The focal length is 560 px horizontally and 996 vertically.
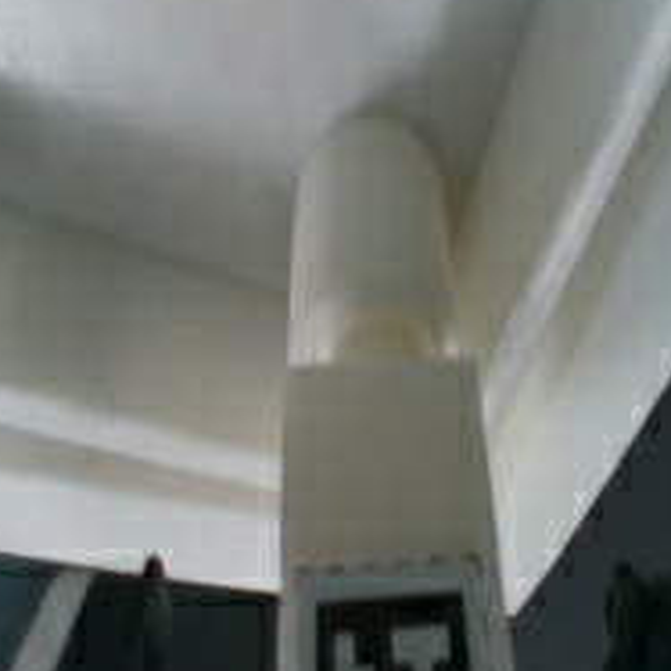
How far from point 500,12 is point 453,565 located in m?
0.058

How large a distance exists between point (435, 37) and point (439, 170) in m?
0.018

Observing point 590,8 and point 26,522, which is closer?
point 590,8

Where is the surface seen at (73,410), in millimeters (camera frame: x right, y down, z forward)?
(-52, 8, 114)

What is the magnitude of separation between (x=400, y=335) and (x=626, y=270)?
0.124ft

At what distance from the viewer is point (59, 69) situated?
0.106m

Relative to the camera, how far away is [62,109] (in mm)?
110

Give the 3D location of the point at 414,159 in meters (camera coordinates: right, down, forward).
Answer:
(0.015, -0.019, 0.110)

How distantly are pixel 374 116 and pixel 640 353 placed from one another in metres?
0.055

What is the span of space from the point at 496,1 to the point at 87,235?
8.9cm

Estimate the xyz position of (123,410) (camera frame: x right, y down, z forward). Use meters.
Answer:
(-0.043, 0.009, 0.116)

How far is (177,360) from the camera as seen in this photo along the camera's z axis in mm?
122

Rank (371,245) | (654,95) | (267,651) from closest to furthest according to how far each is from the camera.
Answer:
(654,95), (371,245), (267,651)

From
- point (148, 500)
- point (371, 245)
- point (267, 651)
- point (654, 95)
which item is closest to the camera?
point (654, 95)

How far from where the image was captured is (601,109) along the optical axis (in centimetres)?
8.3

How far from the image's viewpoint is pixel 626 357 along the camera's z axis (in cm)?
10.3

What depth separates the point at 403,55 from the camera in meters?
0.105

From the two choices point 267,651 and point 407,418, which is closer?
point 407,418

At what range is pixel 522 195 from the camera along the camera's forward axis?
0.337 ft

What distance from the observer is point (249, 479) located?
12.4 centimetres

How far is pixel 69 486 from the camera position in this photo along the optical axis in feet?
0.405

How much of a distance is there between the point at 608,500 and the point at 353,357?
4.66 inches

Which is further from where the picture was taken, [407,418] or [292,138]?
[292,138]
